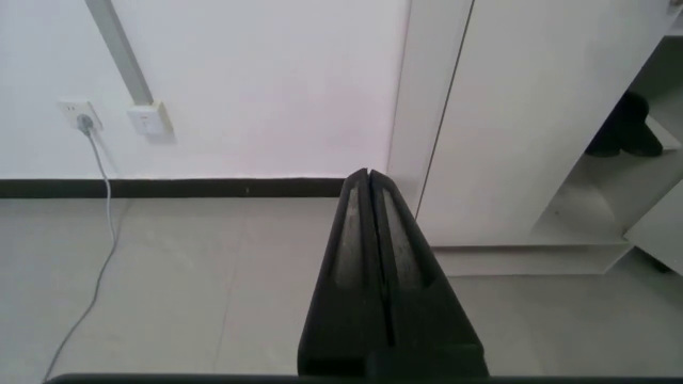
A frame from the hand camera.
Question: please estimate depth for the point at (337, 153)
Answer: Around 0.790 m.

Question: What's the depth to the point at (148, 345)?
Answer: Around 0.640 m.

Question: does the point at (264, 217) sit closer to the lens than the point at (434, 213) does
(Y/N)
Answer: N.

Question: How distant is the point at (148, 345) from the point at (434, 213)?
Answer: Around 0.571 m.

